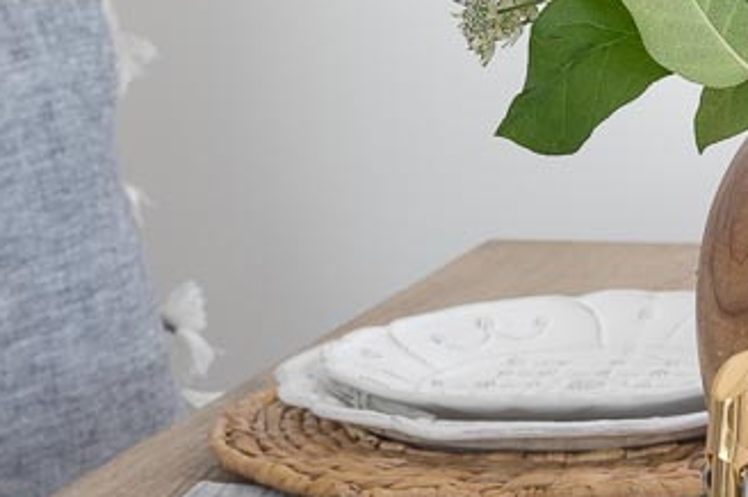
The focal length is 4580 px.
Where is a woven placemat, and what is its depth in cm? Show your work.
Location: (434, 475)
Edge pixels: (213, 445), (698, 489)
Span in the image = √((698 - 213)² + (489 - 445)²) = 487 px
True span ≈ 21.3 cm
Depth = focal length × true span / span in the image = 4580 × 21.3 / 487 = 200.3 cm
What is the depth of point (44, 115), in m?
2.682
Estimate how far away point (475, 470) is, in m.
2.007
